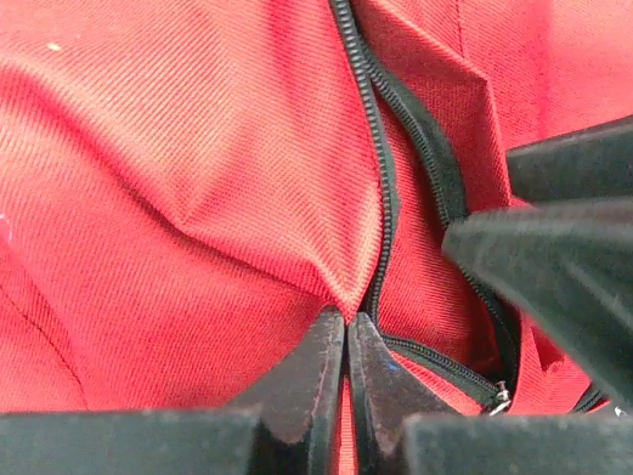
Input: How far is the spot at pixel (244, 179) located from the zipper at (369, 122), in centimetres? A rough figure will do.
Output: 4cm
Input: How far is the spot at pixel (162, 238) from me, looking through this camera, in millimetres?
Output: 174mm
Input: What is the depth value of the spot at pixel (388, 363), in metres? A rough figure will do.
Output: 0.10m
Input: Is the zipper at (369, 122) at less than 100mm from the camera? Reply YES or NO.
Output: NO
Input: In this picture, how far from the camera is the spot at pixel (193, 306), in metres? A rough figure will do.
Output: 0.18m
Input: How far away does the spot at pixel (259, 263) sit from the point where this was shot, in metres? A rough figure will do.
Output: 0.17m
